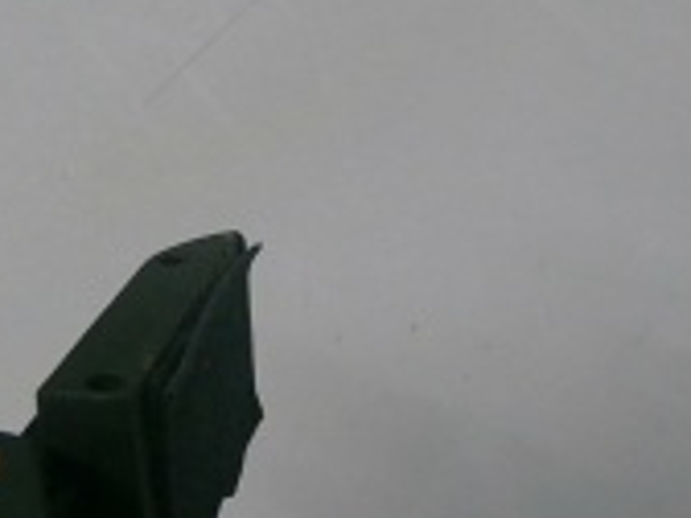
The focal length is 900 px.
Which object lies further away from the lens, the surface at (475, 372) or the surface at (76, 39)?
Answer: The surface at (76, 39).
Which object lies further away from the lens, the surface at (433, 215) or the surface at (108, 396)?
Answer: The surface at (433, 215).
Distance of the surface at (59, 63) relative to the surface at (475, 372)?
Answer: About 16 centimeters.
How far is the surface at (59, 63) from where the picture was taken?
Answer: About 25 centimeters.
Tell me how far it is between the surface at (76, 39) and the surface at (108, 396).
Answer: About 21 centimeters.
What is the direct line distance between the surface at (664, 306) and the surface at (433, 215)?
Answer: About 5 centimeters.
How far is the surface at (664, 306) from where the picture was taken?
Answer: About 15 centimeters.
